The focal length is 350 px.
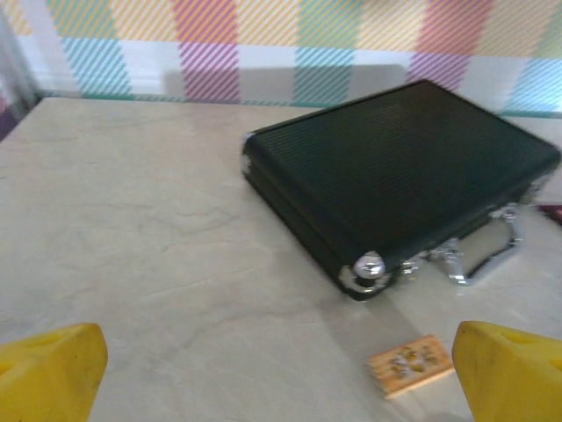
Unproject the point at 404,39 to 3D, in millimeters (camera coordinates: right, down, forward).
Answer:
(186, -250, 495)

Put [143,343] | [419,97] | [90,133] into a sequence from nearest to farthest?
[143,343]
[419,97]
[90,133]

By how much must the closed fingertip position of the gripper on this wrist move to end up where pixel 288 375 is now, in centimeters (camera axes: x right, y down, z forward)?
(0.9, 8.9, 16.8)

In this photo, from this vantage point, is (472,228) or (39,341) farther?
(472,228)

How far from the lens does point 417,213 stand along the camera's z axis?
0.964 ft

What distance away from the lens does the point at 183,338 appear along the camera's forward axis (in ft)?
0.91

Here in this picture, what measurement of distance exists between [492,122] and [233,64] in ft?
1.19

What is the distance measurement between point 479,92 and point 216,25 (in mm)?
425

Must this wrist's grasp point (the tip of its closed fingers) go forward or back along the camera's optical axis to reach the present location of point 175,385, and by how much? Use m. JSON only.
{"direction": "forward", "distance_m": 0.160}

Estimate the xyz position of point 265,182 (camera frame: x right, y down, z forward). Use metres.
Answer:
(-0.011, -0.030, 0.351)

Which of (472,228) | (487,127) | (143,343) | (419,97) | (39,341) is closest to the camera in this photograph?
(39,341)

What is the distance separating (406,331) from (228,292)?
155 millimetres

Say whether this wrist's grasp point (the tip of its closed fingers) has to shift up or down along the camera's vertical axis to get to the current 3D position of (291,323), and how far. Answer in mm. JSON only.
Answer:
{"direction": "down", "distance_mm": 59}

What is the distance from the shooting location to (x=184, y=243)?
1.133 ft

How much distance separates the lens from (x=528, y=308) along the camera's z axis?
1.009 feet

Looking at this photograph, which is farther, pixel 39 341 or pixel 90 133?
pixel 90 133

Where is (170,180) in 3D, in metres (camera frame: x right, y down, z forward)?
(-0.125, -0.037, 0.409)

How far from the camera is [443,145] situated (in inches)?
14.31

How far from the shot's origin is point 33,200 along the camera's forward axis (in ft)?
1.24

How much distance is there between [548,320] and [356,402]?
0.631 feet

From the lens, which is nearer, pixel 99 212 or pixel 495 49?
pixel 99 212

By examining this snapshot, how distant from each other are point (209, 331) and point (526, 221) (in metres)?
0.36

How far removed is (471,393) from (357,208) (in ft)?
0.70

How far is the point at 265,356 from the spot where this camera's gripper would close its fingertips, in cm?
19.4

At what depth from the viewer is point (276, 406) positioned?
9.67 inches

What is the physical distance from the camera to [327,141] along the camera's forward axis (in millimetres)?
359

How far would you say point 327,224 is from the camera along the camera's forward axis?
28.6 cm
